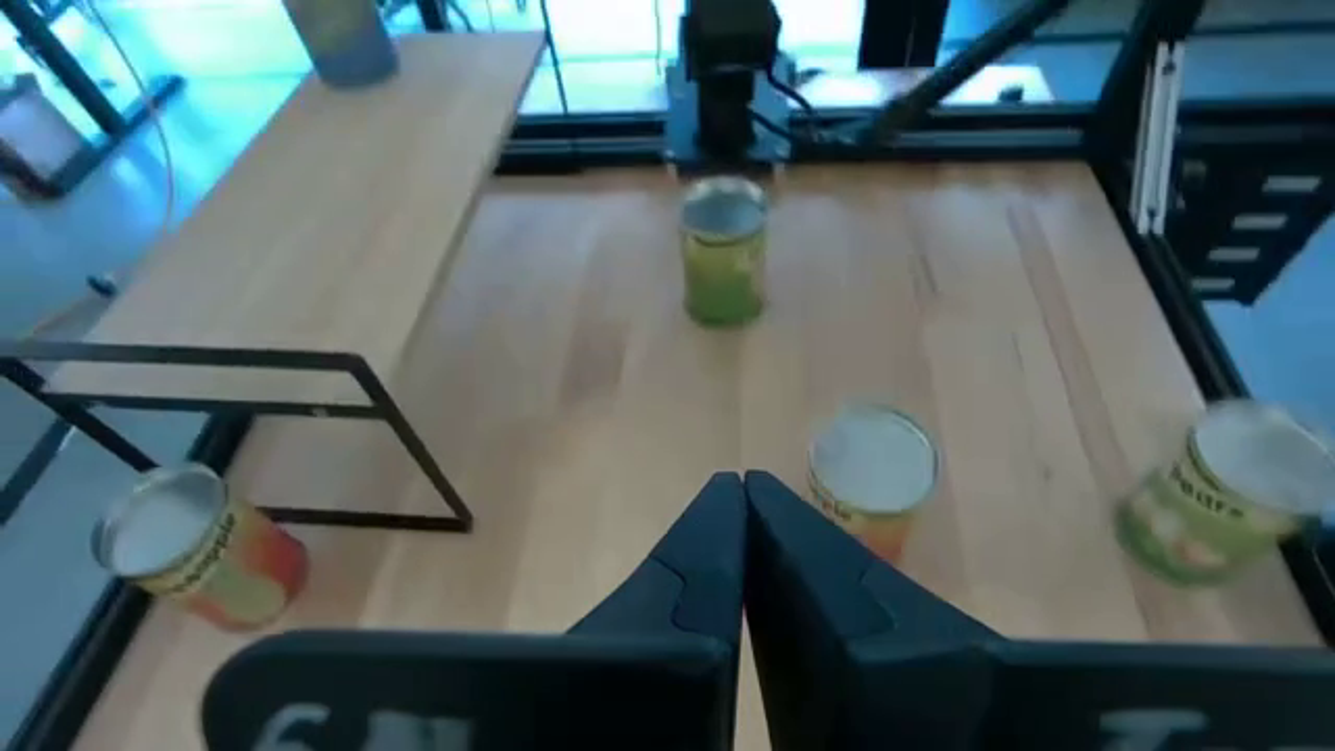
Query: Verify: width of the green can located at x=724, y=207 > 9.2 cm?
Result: No
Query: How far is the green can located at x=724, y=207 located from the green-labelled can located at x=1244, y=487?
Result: 35.3 cm
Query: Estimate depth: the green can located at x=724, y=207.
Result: 50.8 cm
